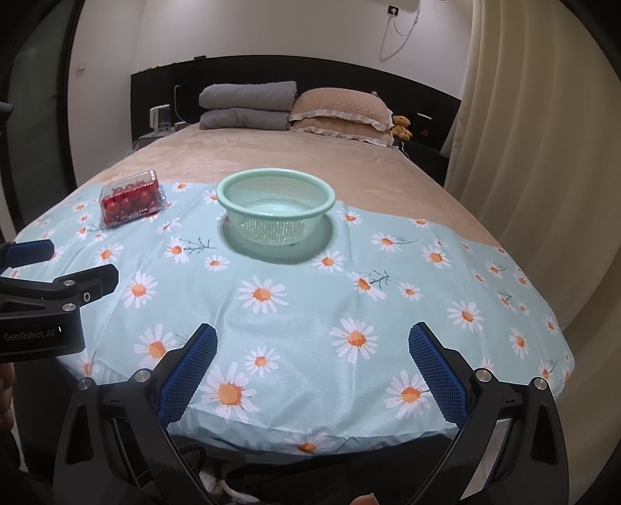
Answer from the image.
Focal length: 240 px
Do you know how wide the mint green plastic colander basket located at (272, 206) is (inches)?
roughly 6.8 inches
What's the depth to the small teddy bear located at (399, 130) (inches)?
roughly 61.0 inches
So which is further, the mint green plastic colander basket located at (272, 206) or the daisy-print cloth located at (313, 369)?
the mint green plastic colander basket
